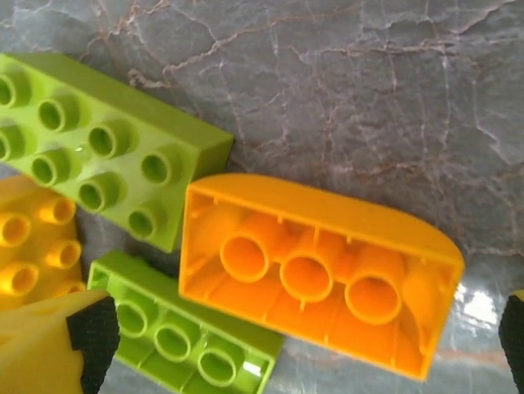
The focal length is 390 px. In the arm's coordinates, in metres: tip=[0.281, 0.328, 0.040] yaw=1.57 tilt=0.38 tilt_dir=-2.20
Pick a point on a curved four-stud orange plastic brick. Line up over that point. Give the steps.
Curved four-stud orange plastic brick: at (355, 277)
Where the gripper would land: (308, 308)
Offset right in the image ≈ 0.011 m
Offset up in the image ≈ 0.011 m
Image right, in the arm's axes = (cos(yaw), sin(yaw)) = (cos(1.57), sin(1.57)) = (0.001, 1.000)
Image up, in the arm's axes = (-sin(yaw), cos(yaw)) = (-1.000, 0.001)
Move = offset right × image right + offset up × image up = 0.011 × (0.001, 1.000) + 0.011 × (-1.000, 0.001) = (-0.011, 0.011) m
New position = tip + move = (0.281, 0.328) + (-0.011, 0.011) = (0.270, 0.339) m
Distance to move = √((-0.011)² + 0.011²) = 0.016 m
Lined up before the move (within 0.02 m)? 0.016 < 0.02, so yes
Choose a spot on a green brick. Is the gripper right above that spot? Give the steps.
Green brick: at (95, 140)
Where the gripper would land: (308, 308)
Offset right in the image ≈ -0.055 m
Offset up in the image ≈ 0.039 m
Image right, in the arm's axes = (cos(yaw), sin(yaw)) = (cos(1.57), sin(1.57)) = (0.001, 1.000)
Image up, in the arm's axes = (-sin(yaw), cos(yaw)) = (-1.000, 0.001)
Move = offset right × image right + offset up × image up = -0.055 × (0.001, 1.000) + 0.039 × (-1.000, 0.001) = (-0.039, -0.055) m
New position = tip + move = (0.281, 0.328) + (-0.039, -0.055) = (0.242, 0.273) m
Distance to move = √((-0.039)² + (-0.055)²) = 0.067 m
Lined up (within 0.02 m)? 0.067 ≥ 0.02, so no
